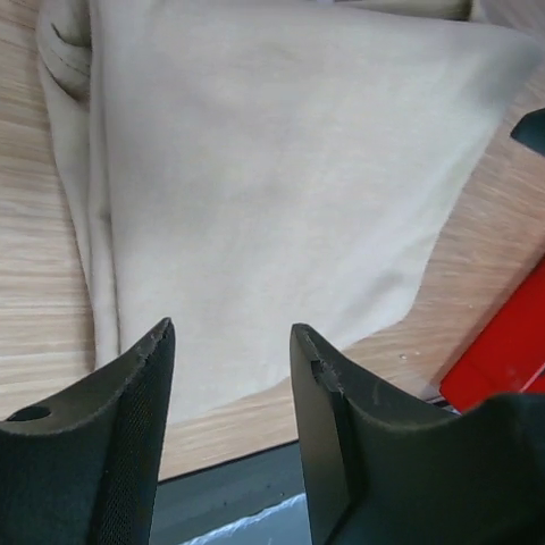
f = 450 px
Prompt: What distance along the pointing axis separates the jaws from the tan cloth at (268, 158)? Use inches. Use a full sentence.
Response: Along the gripper's pointing direction, the tan cloth at (268, 158) lies ahead of the fingertips by 3.1 inches.

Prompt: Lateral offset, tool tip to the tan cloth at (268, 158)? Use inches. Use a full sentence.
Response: Centering the tool tip on the tan cloth at (268, 158) calls for a sideways translation of 0.6 inches right.

